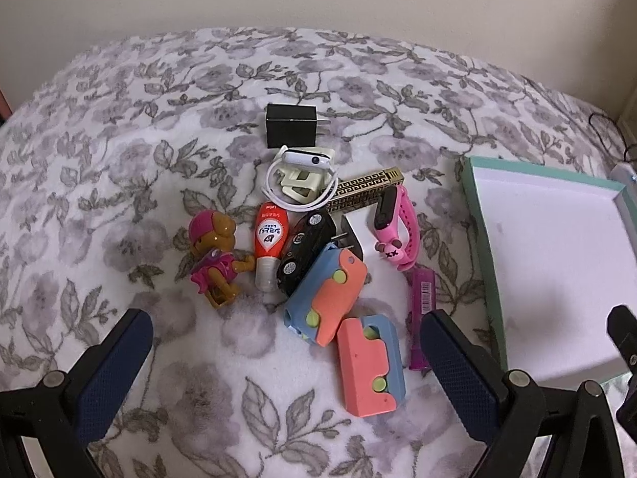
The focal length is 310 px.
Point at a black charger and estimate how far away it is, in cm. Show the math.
Location: (291, 124)
Edge pixels: (265, 126), (317, 126)
Size in pixels = 317 - 265 = 52 px
Actual size ≈ 5.1 cm
Distance from the camera = focal length * actual size / size in pixels = 310 * 5.1 / 52 = 30.4 cm
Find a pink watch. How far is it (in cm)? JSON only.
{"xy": [396, 227], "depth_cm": 22.0}
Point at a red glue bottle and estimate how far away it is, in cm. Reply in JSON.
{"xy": [270, 241], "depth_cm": 24.5}
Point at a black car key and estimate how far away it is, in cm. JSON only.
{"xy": [304, 250], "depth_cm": 22.7}
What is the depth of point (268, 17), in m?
0.514
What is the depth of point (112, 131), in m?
0.378
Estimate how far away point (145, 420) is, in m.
0.185
